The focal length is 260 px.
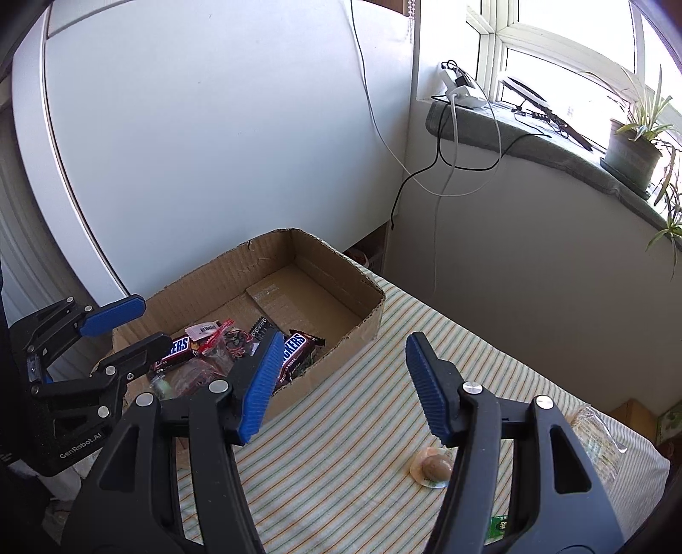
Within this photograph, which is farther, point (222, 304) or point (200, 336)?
point (222, 304)

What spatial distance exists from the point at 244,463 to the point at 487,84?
137.3 cm

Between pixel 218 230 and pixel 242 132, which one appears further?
pixel 218 230

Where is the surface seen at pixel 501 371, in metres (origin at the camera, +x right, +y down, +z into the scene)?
(0.177, 0.114, 0.237)

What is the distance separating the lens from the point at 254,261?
31.7 cm

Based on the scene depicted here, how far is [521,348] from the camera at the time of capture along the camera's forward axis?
553 millimetres

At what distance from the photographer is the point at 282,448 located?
0.621ft

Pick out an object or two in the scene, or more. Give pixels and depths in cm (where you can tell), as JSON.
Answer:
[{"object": "clear wrapper", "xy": [434, 468]}, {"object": "striped cloth", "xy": [341, 468], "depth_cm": 17.8}]

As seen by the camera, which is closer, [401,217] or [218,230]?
[218,230]

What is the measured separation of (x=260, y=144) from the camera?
0.999ft

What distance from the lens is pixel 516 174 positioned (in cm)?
40.4

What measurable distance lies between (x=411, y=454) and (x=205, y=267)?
287 millimetres

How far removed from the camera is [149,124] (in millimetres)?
183

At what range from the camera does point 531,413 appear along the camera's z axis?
0.190 feet

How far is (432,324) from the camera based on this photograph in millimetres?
289

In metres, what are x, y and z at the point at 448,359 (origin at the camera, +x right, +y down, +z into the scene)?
(0.114, 0.097, 0.254)

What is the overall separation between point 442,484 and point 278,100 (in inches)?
18.19

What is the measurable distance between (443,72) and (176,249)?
658 millimetres
